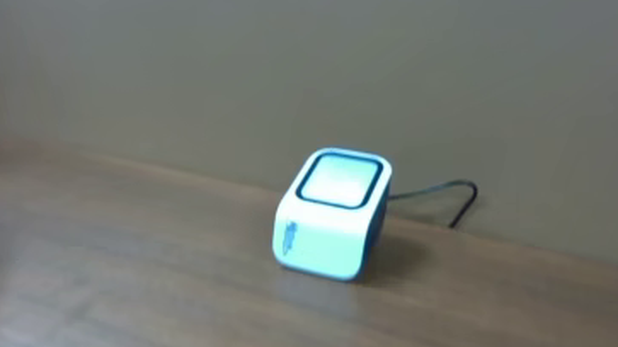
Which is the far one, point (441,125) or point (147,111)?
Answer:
point (147,111)
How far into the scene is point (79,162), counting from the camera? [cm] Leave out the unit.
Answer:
78.3
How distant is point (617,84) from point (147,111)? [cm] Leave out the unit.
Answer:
56.5
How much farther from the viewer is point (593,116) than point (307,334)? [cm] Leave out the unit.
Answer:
11.3
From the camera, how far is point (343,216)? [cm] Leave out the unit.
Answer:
49.7
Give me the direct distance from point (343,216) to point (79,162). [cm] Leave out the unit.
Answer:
45.9
